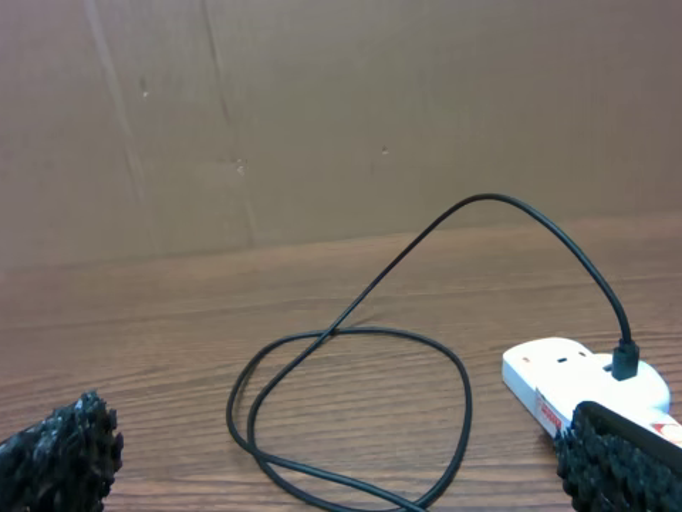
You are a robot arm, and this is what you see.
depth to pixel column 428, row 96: 55.5 centimetres.
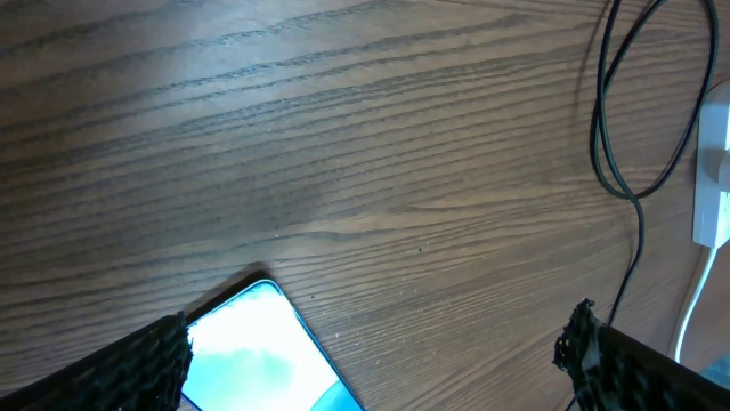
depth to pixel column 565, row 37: 25.9 centimetres.
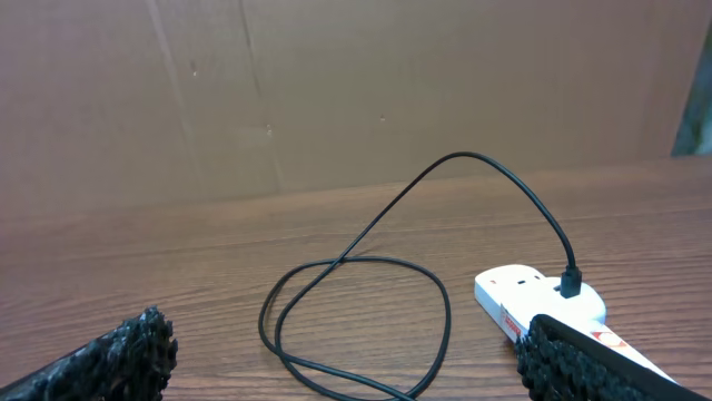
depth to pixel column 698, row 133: 57.1 centimetres.
